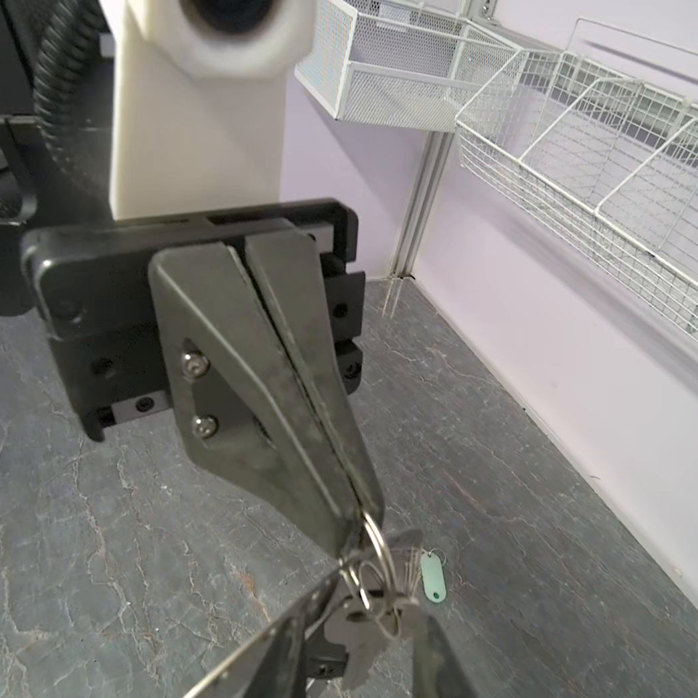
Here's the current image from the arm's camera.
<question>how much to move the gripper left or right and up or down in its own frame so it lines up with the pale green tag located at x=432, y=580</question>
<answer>right by 3.0 inches, down by 11.0 inches</answer>
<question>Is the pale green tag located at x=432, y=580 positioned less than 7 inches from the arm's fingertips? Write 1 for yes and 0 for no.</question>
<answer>0</answer>
